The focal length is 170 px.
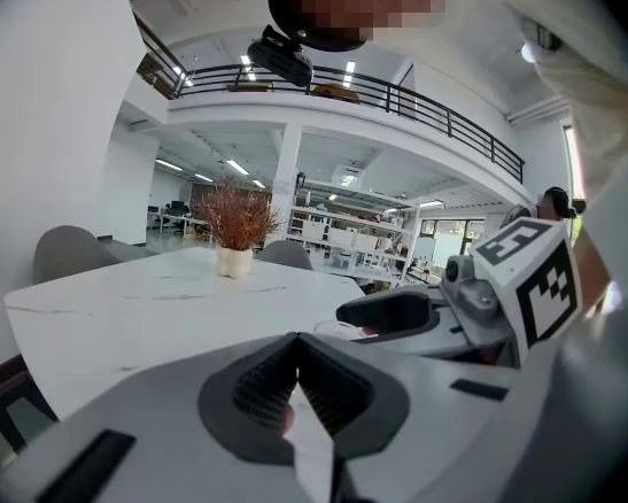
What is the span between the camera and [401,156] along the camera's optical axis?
263.4 centimetres

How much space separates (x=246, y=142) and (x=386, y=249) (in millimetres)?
3848

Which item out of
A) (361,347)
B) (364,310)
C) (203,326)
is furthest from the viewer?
(203,326)

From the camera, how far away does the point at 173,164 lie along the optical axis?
3884 millimetres

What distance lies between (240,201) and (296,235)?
2218 mm

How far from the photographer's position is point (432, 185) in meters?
3.813

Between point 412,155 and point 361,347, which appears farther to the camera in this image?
point 412,155

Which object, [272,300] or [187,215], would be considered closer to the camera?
[272,300]

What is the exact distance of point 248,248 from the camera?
443 mm

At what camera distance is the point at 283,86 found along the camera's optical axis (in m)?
2.410

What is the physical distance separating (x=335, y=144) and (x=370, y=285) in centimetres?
272.1

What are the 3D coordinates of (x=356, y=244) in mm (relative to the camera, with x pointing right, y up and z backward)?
(670, 116, -2710)

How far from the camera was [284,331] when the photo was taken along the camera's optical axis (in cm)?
27.3

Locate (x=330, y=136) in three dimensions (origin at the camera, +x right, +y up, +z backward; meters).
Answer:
(0.289, 1.809, -2.423)

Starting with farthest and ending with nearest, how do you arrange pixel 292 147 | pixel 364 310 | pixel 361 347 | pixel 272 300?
pixel 292 147 > pixel 272 300 > pixel 364 310 > pixel 361 347

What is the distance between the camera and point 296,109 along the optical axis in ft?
7.065

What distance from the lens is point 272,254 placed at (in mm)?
1079

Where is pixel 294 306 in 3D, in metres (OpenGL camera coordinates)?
(-0.042, -0.122, -0.374)

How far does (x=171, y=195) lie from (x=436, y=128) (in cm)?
722.8

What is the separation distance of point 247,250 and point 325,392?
417 mm

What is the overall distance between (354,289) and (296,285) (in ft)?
0.679

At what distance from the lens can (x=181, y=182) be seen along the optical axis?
15.160ft

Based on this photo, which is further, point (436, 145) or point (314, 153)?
point (314, 153)
